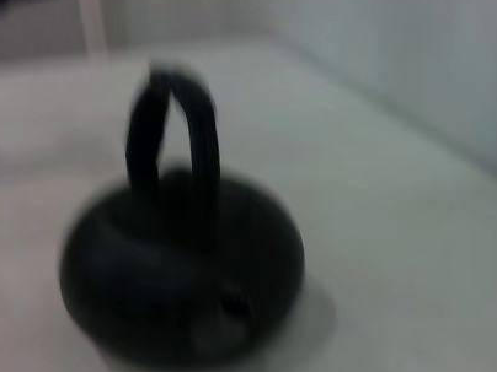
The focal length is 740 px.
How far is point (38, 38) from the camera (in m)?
1.261
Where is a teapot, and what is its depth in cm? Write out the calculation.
Position in the image: (182, 269)
Endpoints: (108, 192), (301, 288)
Size in pixels = sqrt((301 - 108)^2 + (288 - 192)^2) = 216 px
True size ≈ 11.0 cm
Depth = focal length * true size / size in pixels = 740 * 11.0 / 216 = 37.7 cm
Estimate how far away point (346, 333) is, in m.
0.420
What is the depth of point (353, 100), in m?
0.713
